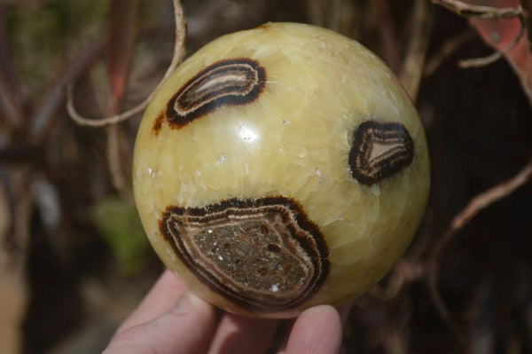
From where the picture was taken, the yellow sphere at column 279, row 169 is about 24 cm away.
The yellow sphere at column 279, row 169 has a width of 9 cm.
